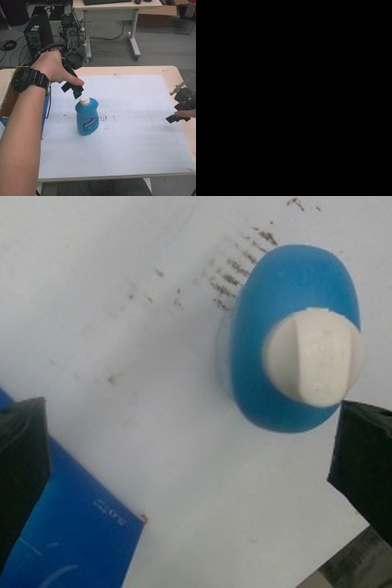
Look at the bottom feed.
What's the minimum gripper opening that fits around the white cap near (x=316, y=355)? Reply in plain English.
The white cap near (x=316, y=355) is roughly 3.1 cm across.

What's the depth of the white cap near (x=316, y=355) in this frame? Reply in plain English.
The distance from the camera to the white cap near (x=316, y=355) is 11.5 cm.

